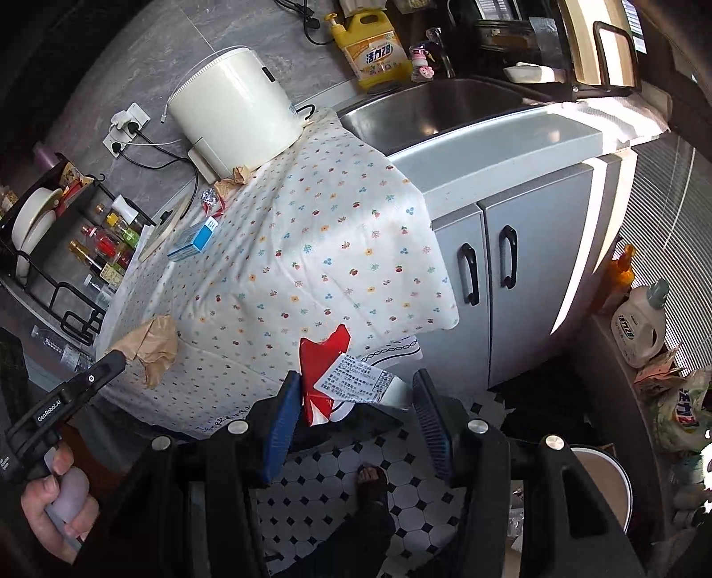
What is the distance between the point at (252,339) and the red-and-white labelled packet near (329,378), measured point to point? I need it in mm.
Around 224 millimeters
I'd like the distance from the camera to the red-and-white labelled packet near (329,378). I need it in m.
Around 0.117 meters
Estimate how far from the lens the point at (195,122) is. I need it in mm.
Around 363 millimeters
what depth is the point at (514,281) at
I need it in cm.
Around 34.7 centimeters
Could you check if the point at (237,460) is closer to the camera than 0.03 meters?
Nope
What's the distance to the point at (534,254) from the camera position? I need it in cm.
Around 33.2 centimeters
